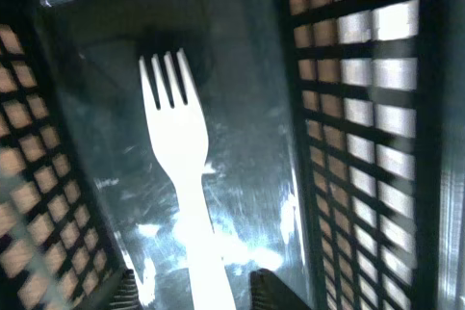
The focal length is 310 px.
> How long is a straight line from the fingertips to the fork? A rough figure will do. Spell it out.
six centimetres
